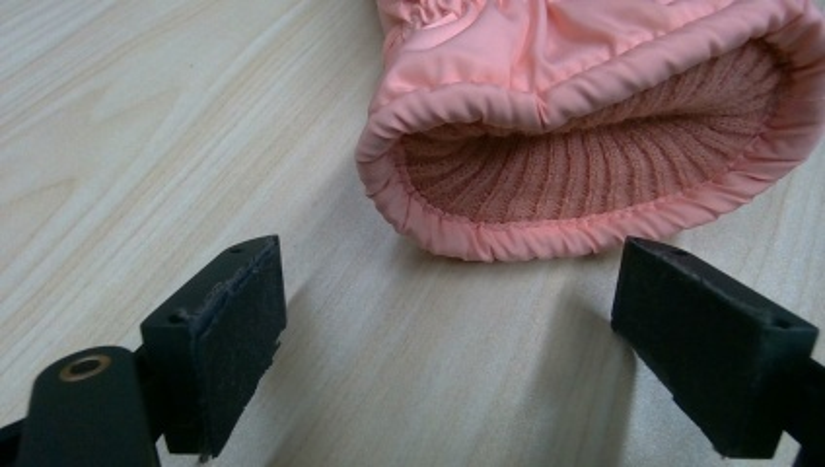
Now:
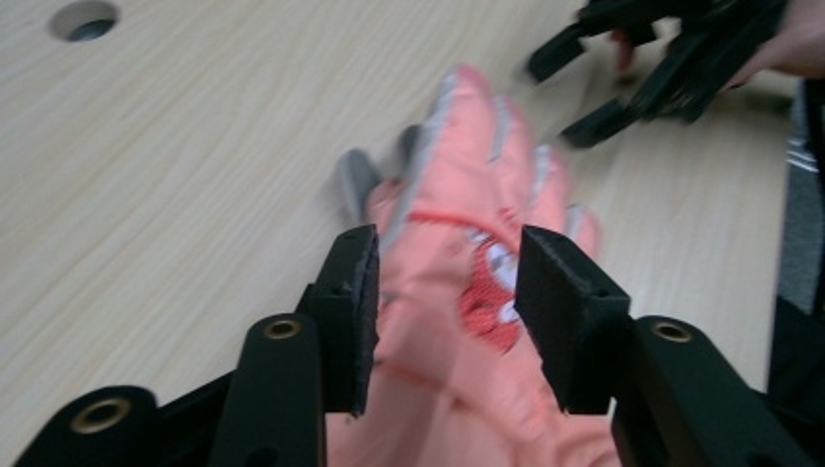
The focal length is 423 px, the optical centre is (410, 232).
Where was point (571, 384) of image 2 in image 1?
on the gripper
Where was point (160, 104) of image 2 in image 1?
out of view
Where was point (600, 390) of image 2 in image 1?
on the gripper
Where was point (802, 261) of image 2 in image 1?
out of view
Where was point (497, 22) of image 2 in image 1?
out of view
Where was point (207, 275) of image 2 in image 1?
out of view
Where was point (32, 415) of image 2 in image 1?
out of view
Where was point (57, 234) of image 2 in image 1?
out of view
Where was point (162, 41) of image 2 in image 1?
out of view
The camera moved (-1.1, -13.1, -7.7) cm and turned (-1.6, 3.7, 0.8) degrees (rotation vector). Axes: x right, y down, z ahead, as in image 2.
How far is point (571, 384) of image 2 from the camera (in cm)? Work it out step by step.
Match in image 1: it moves with the camera, so can't triangulate
Depth by eye ≈ 7.5 cm
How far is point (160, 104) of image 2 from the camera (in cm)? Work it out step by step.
Match in image 1: out of view, so can't triangulate
Depth by eye ≈ 29.0 cm
